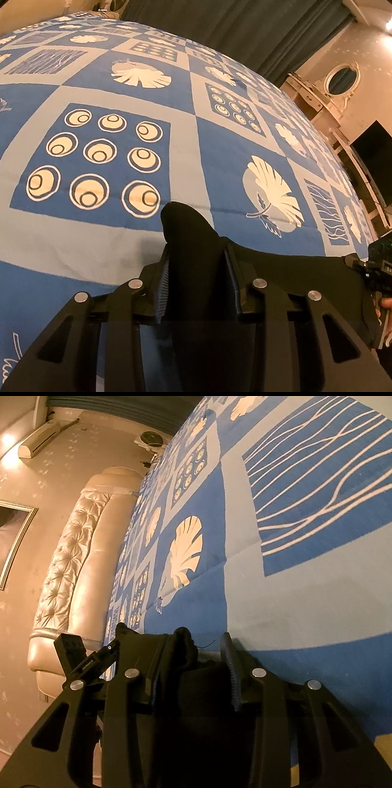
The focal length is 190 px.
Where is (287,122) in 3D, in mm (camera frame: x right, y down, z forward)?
(357, -293, 619)

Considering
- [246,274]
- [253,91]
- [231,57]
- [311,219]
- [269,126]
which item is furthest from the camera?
[231,57]

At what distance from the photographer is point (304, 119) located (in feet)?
3.291

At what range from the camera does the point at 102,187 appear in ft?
0.486

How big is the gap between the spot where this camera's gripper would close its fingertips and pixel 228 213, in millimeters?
82

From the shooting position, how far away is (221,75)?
1.849 feet

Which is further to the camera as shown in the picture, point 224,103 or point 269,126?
point 269,126

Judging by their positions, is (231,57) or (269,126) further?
(231,57)

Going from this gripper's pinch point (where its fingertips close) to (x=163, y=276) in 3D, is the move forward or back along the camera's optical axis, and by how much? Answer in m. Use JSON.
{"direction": "back", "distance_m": 0.045}

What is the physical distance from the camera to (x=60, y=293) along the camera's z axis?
8.7cm

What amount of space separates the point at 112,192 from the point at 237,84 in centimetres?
64.6

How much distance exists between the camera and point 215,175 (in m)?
0.227

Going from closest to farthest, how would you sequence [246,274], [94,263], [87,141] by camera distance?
[246,274] < [94,263] < [87,141]

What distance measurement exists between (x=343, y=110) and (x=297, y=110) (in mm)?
1566

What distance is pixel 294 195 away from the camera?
306mm

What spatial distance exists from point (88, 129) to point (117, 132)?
1.44 inches

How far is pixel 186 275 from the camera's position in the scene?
0.102 m

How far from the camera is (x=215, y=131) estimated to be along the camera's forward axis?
0.947 ft

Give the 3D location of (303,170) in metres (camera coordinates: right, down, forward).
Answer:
(0.265, -0.065, 0.400)

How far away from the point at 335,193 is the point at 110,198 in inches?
23.94

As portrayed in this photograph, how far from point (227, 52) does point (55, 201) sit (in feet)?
9.425

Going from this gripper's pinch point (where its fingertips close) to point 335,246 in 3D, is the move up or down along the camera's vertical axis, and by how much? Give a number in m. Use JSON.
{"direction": "down", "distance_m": 0.064}

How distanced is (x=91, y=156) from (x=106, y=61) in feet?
0.985

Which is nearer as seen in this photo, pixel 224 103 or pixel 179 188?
pixel 179 188

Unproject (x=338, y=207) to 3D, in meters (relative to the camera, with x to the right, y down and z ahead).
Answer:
(0.420, 0.030, 0.423)

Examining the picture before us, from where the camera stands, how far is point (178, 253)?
0.362 ft

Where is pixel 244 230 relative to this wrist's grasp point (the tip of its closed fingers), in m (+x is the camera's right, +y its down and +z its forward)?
(0.054, -0.001, 0.068)
